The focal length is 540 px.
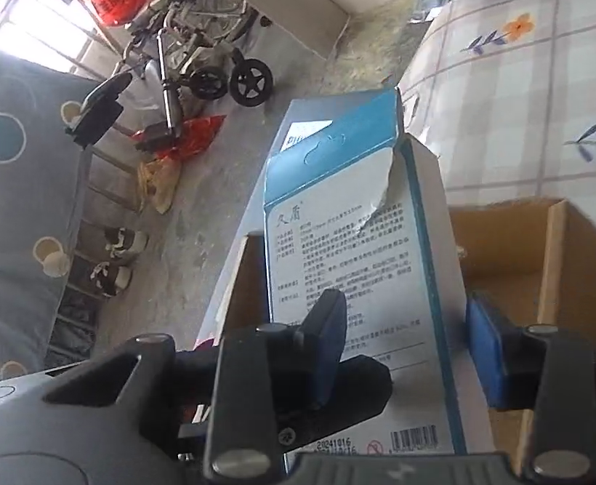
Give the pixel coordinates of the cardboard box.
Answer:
(582, 257)

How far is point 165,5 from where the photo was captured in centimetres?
213.4

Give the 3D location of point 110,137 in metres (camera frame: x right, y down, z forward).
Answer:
(-1.048, -0.549, 2.828)

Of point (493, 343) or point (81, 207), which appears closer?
point (493, 343)

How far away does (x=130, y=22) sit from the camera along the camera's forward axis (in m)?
2.384

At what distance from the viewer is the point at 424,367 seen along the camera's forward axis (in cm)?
12.9

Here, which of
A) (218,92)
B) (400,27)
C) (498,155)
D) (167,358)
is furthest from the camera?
(218,92)

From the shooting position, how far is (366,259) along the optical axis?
0.488ft

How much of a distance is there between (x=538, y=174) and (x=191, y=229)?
2.055 meters

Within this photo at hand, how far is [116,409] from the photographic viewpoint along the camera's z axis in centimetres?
7.2

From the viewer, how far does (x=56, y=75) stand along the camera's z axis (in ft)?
8.719

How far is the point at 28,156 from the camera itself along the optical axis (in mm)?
2587

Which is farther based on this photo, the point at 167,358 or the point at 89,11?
the point at 89,11

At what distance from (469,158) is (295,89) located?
1720mm

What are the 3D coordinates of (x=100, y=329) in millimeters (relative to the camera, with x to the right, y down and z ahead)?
(-1093, 483, 2815)

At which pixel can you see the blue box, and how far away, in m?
[351, 243], 0.154 m

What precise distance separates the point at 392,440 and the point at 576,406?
0.232 feet

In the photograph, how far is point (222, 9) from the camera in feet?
7.178

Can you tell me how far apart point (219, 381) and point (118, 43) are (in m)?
3.061
